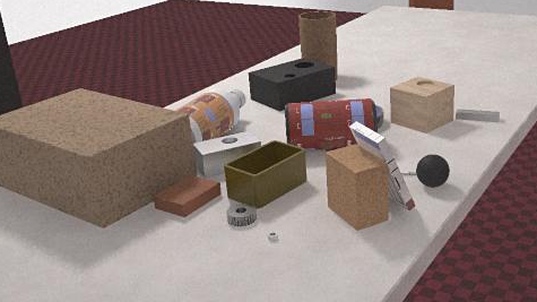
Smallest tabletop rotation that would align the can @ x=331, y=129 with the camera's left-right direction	1 deg
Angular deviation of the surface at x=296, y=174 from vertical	0 deg
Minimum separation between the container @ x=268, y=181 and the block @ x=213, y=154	29 millimeters
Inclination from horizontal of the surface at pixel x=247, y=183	90 deg
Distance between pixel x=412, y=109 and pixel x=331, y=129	145 millimeters
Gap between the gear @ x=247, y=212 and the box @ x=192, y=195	44 millimeters
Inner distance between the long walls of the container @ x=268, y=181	48 millimeters
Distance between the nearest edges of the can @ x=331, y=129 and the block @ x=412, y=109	56 millimeters
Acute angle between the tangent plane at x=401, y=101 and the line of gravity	0 deg
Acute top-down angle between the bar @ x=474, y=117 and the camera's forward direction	65 deg
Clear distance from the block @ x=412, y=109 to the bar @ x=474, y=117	6 millimeters
